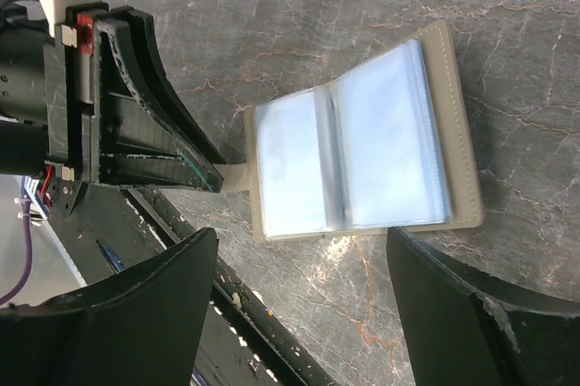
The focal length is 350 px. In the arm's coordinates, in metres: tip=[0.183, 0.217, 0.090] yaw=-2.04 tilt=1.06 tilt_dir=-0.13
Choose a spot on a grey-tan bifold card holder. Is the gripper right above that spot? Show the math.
Grey-tan bifold card holder: pixel (359, 168)
Spot straight below the gripper: (360, 230)
Error right in the picture: about 0.002 m
Error up in the picture: about 0.037 m
Picture right, in the arm's axes = (cos(yaw), sin(yaw)) = (cos(-2.04), sin(-2.04)) = (-0.452, -0.892)
Picture up, in the arm's axes = (-sin(yaw), cos(yaw)) = (0.892, -0.452)
Move = error right * picture right + error up * picture up = 0.002 * (-0.452, -0.892) + 0.037 * (0.892, -0.452) = (0.032, -0.019) m
Target = tip + move = (0.183, 0.217) + (0.032, -0.019) = (0.215, 0.198) m
Length of the move = sqrt(0.032^2 + (-0.019)^2) = 0.037 m
Lined up (within 0.02 m)? 0.037 >= 0.02, so no
